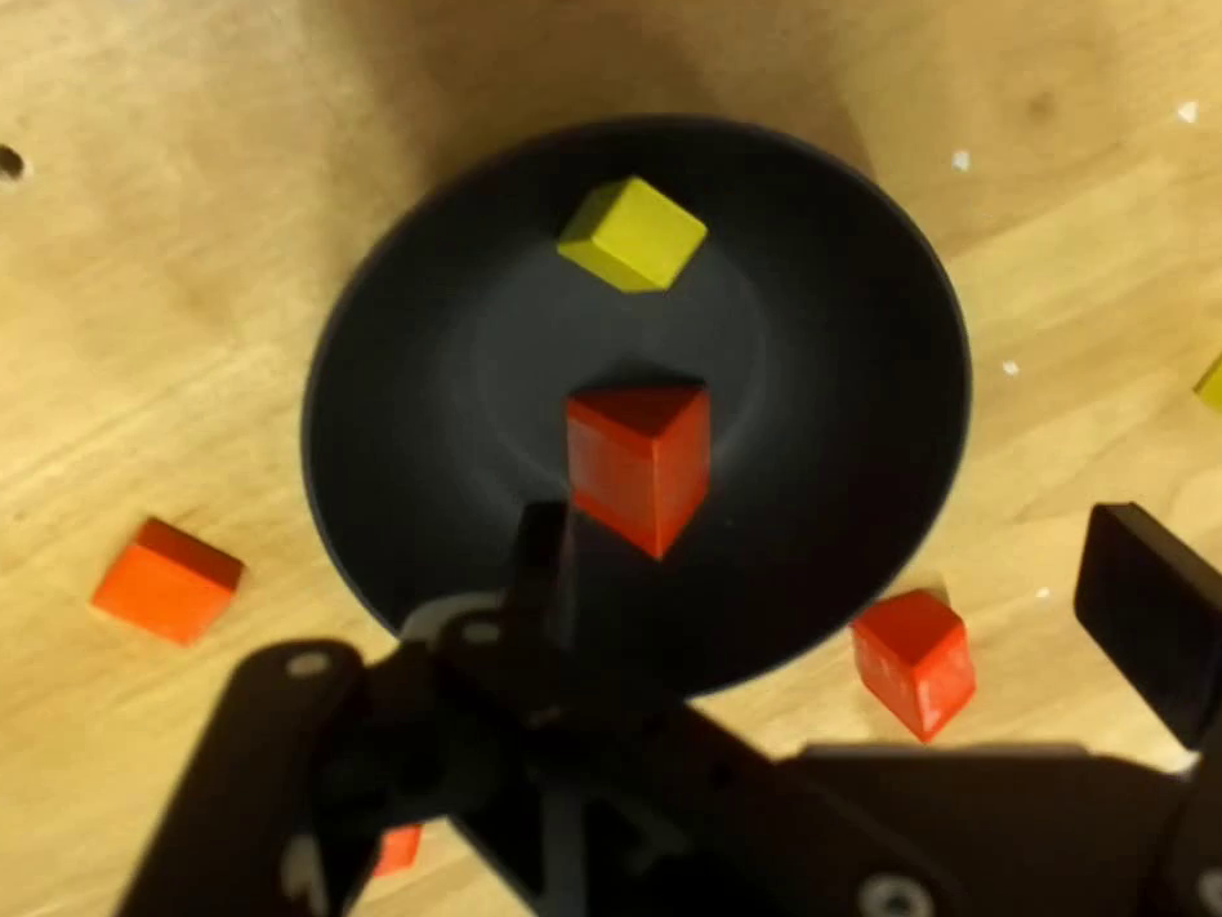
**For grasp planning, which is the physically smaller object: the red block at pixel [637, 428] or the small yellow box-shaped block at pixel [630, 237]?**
The small yellow box-shaped block.

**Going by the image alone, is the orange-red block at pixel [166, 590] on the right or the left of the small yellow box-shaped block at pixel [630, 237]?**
Left.

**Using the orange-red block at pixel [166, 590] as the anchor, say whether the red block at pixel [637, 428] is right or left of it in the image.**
Right.

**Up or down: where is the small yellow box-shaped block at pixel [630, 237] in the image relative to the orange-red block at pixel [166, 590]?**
Up.

